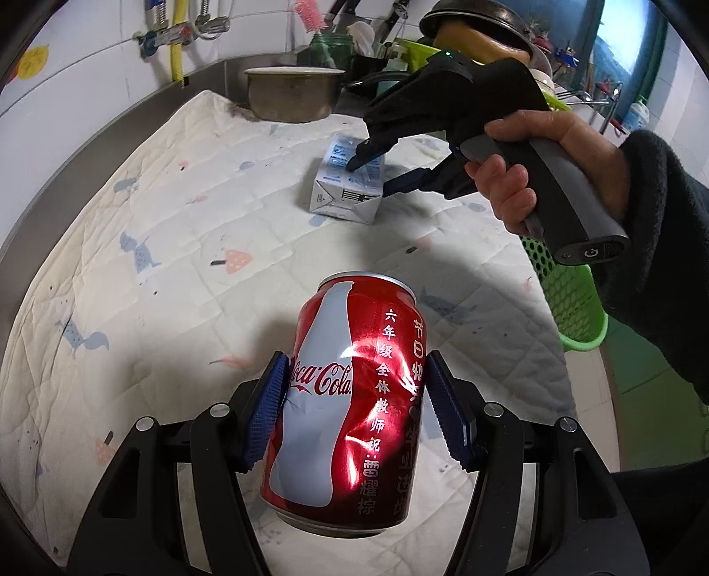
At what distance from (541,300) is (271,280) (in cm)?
26.9

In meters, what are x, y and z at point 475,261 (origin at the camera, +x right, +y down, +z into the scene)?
(0.121, -0.026, 0.261)

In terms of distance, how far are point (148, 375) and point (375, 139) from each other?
25.9 cm

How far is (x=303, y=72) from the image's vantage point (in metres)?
0.319

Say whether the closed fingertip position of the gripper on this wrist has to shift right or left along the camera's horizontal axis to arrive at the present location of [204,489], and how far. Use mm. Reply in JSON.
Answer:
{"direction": "left", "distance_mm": 35}

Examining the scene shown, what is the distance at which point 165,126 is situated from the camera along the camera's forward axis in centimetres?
28.0

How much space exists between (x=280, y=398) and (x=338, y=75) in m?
0.484

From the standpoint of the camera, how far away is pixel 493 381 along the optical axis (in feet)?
0.622

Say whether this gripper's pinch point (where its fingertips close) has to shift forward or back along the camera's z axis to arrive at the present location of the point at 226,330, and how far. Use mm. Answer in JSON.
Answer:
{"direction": "forward", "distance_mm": 56}

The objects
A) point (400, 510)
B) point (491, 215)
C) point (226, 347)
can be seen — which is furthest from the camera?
point (491, 215)

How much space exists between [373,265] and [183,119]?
0.395 metres

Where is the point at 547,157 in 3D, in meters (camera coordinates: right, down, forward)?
(0.103, -0.070, 0.110)

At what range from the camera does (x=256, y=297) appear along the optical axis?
20.6 centimetres

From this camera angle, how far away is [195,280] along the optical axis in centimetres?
20.5

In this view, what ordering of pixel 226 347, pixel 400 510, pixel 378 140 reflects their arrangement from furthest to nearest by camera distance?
pixel 378 140, pixel 226 347, pixel 400 510

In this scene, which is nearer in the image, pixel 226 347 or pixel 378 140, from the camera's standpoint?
pixel 226 347

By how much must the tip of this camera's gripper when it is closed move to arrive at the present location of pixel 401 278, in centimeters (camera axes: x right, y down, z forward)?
(3.9, -4.2, 10.5)

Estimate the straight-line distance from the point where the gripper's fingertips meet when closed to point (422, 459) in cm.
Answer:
9.4

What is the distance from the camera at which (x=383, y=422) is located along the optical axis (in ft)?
0.279

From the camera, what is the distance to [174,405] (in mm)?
146

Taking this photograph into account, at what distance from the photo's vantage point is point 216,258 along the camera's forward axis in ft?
0.727

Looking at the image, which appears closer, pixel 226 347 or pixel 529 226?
pixel 529 226

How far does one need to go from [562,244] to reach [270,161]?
0.337 metres

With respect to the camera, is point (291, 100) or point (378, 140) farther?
point (291, 100)

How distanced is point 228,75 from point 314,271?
0.554m

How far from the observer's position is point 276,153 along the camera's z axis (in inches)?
13.18

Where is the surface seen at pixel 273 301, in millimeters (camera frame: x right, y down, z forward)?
(-65, 12, 206)
